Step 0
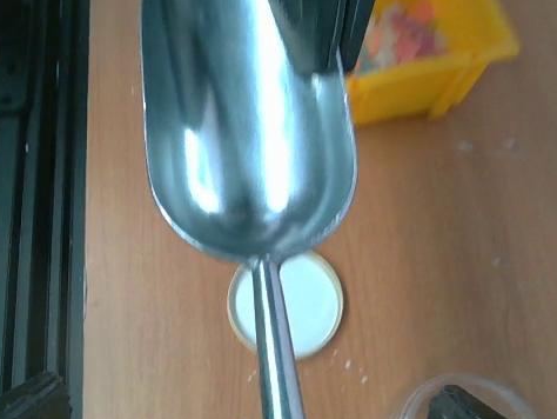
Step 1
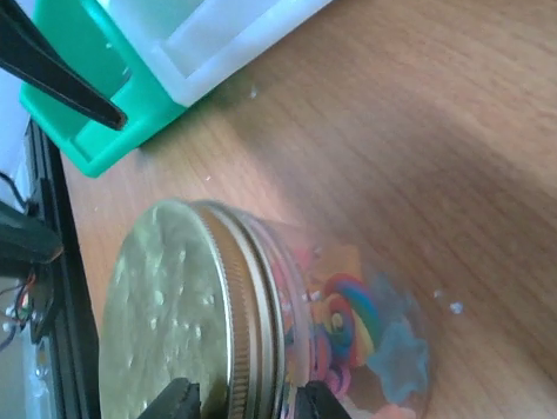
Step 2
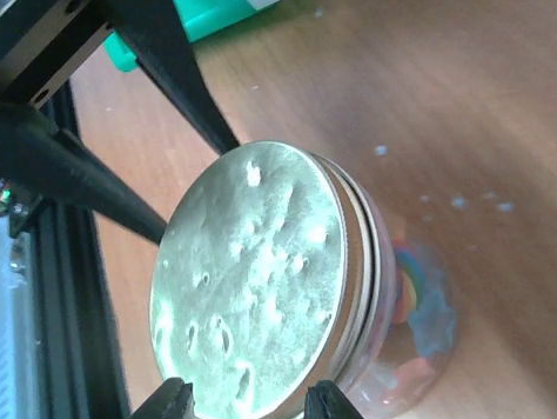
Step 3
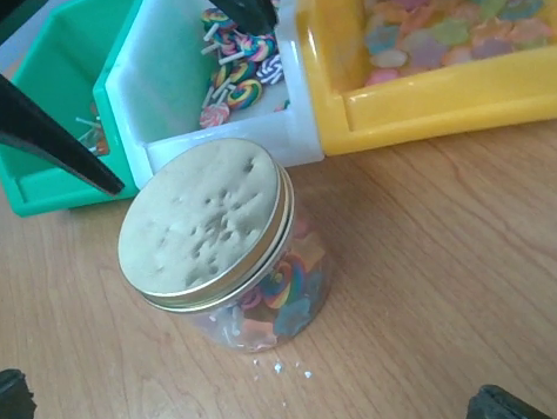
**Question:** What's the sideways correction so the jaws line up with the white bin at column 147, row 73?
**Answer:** Left 69 mm

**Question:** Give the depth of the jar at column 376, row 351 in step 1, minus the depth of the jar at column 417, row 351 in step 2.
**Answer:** -24 mm

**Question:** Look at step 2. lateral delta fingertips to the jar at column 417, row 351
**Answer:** Right 51 mm

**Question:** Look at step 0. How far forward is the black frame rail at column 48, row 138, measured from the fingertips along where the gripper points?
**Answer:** 331 mm

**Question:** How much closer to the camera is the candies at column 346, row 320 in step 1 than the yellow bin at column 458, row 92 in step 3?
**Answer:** 86 mm

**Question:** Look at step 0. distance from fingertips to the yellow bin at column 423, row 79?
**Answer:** 308 mm

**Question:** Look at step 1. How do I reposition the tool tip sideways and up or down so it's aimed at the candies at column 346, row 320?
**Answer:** Right 23 mm; up 5 mm

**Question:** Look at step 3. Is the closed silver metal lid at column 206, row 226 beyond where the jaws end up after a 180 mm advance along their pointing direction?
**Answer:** No

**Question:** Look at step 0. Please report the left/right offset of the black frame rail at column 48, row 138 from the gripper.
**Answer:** Left 183 mm

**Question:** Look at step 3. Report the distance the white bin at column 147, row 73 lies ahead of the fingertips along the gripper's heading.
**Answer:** 236 mm

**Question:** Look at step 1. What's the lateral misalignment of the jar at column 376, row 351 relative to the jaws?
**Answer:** Right 32 mm

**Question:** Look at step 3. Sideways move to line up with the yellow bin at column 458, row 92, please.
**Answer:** Right 89 mm

